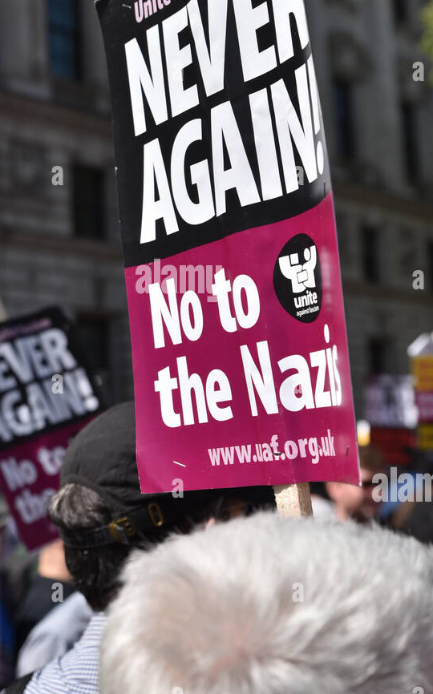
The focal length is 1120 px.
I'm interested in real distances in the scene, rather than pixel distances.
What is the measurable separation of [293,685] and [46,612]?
121 inches

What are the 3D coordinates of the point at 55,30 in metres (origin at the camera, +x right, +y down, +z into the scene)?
(-3.33, -6.57, 22.85)

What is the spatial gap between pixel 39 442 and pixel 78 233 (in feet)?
59.9

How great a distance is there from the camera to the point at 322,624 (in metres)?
1.18

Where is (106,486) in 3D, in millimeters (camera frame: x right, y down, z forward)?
(-217, 274, 2197)

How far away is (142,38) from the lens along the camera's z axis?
8.07 ft

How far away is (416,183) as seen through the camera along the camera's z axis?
110ft

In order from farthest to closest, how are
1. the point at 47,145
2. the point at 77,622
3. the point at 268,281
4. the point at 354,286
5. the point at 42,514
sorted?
the point at 354,286 → the point at 47,145 → the point at 42,514 → the point at 77,622 → the point at 268,281

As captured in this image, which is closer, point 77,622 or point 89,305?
point 77,622

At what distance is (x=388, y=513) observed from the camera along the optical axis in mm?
8735

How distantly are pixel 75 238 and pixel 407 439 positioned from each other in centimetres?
1166

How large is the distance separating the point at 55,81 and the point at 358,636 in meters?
22.2

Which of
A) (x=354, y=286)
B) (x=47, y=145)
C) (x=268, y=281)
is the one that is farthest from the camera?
(x=354, y=286)

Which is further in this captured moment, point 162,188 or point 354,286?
point 354,286

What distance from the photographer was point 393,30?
3281 centimetres

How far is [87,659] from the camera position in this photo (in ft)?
6.50

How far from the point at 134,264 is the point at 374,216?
96.3ft

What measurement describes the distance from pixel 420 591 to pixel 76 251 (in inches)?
829

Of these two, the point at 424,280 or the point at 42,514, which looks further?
the point at 424,280

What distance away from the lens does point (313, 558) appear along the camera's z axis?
1.25 metres

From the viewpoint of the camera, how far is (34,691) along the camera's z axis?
6.56ft

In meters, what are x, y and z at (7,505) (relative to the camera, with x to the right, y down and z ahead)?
(-0.92, 0.70, 4.90)

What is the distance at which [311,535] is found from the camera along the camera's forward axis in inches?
51.5
